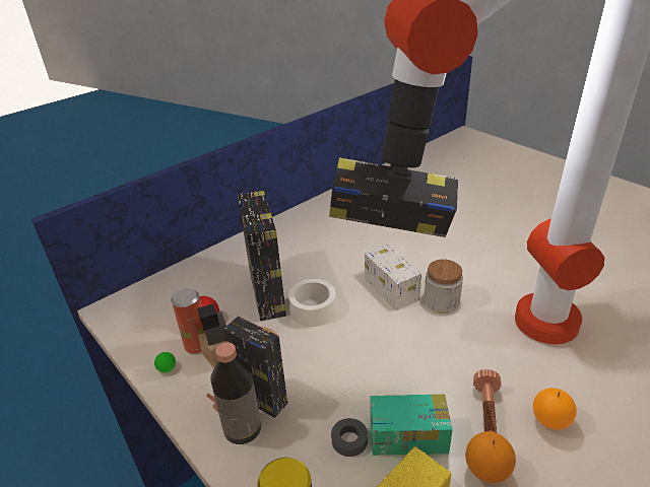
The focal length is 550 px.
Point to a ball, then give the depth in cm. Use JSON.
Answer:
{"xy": [165, 362], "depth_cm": 104.1}

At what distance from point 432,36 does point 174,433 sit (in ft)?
2.493

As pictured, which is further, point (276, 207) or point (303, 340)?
point (276, 207)

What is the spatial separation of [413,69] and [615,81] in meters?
0.312

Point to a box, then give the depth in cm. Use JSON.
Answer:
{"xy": [409, 424], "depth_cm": 86.6}

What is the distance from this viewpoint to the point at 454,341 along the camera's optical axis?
109.6 centimetres

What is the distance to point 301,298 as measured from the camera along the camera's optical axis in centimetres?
120.6

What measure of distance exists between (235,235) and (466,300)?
2.027 ft

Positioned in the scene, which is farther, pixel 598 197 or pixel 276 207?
pixel 276 207

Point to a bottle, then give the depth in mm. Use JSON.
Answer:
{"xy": [235, 396], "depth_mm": 855}

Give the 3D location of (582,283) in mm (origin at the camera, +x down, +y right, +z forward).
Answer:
(74, 472, 1001)

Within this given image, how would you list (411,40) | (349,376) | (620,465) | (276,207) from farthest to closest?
(276,207)
(349,376)
(620,465)
(411,40)

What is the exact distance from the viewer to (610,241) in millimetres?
1343

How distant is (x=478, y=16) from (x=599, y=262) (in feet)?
1.690

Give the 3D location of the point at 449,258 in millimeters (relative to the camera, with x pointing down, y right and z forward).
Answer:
(36, 301, 1320)

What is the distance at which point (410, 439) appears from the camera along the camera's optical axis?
0.871 metres

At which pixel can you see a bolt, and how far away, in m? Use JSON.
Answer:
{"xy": [488, 389], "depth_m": 0.955}

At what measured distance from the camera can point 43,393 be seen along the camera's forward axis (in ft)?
6.762

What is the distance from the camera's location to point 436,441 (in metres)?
0.874

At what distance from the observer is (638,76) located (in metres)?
0.801

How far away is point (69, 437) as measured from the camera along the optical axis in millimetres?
1893
